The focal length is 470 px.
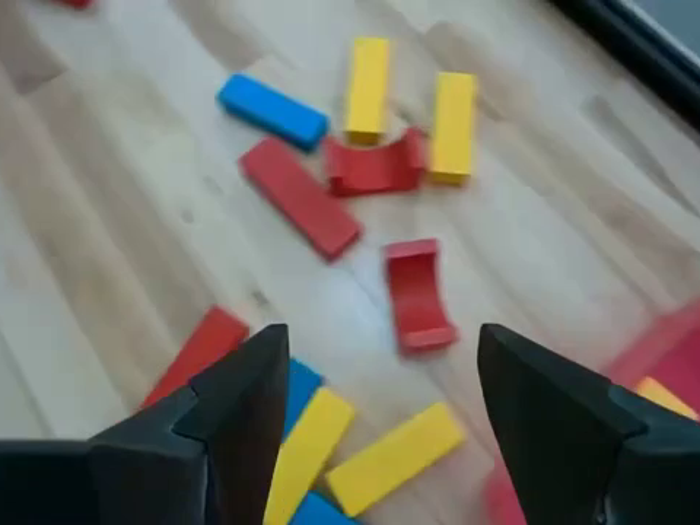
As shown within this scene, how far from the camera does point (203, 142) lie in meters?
0.327

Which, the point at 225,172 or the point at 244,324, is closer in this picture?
the point at 244,324

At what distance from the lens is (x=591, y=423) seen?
0.065 meters

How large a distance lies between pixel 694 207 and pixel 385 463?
0.254 metres

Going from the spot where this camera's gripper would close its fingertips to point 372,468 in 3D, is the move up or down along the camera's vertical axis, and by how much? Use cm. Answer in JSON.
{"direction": "down", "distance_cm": 9.2}

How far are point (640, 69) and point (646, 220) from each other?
113 millimetres

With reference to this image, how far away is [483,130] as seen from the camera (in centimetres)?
32.6

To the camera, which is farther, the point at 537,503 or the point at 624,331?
the point at 624,331

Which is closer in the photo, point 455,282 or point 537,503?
point 537,503

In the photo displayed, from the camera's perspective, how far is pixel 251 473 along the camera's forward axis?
77 millimetres

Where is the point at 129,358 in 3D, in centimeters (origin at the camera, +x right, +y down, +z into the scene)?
(-13.6, 5.9, 28.6)

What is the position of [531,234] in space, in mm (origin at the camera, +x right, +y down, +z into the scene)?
(116, -18, 305)

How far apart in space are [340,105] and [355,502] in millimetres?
252

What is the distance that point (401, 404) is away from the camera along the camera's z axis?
10.88 inches

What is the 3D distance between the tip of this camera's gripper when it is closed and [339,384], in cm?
17.9

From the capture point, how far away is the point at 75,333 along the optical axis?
0.291 meters

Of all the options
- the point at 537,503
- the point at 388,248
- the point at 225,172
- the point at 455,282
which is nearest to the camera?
the point at 537,503

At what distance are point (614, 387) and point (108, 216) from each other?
0.318m

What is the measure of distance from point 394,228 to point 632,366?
0.162m

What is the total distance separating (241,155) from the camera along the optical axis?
32.4 cm

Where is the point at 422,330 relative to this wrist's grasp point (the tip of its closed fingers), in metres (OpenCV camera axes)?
(0.034, 0.020, 0.164)

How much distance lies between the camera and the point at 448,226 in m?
0.307

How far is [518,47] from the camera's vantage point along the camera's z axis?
1.129 feet

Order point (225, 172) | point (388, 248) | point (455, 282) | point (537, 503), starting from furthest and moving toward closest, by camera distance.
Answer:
1. point (225, 172)
2. point (455, 282)
3. point (388, 248)
4. point (537, 503)

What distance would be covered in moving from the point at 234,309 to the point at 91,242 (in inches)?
4.29

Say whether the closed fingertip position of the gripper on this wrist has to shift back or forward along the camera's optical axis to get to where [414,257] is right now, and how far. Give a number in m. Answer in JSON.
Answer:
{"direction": "forward", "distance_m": 0.165}

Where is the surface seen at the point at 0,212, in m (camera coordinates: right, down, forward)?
(-0.239, -0.035, 0.315)
